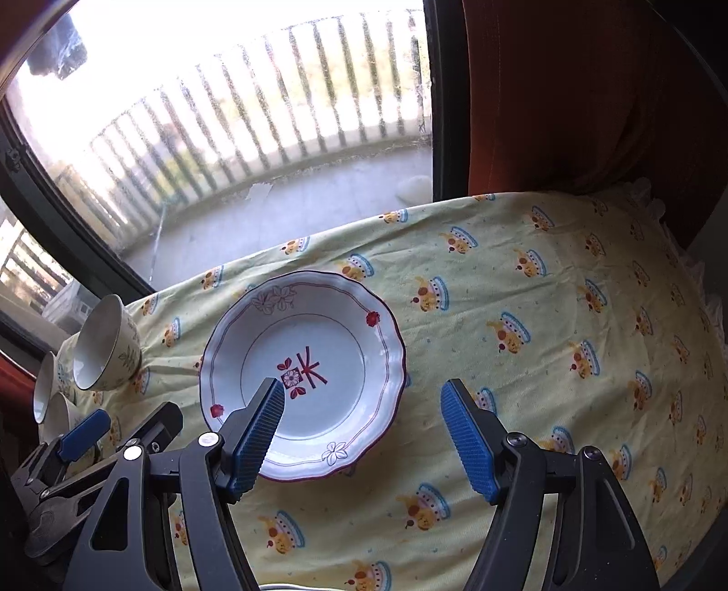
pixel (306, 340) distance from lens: 24.7cm.
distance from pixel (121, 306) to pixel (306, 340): 22.6cm.
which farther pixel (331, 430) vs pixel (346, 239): Pixel (346, 239).
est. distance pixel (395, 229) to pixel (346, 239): 5.6cm.
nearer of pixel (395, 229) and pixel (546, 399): Pixel (546, 399).
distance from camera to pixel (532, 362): 20.8cm.
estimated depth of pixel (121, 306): 23.1cm.
